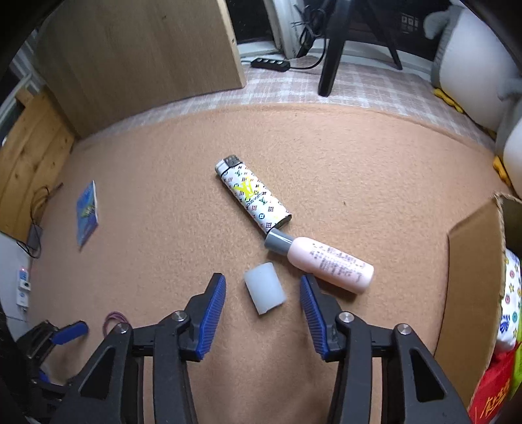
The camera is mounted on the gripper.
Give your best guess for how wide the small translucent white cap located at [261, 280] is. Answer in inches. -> 0.8
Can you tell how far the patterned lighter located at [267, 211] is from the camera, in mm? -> 143
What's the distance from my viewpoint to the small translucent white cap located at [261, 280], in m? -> 0.125
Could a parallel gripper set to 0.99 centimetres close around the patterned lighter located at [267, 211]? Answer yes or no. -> No.
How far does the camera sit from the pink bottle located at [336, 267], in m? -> 0.112
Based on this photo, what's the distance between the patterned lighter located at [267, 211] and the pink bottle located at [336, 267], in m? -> 0.062
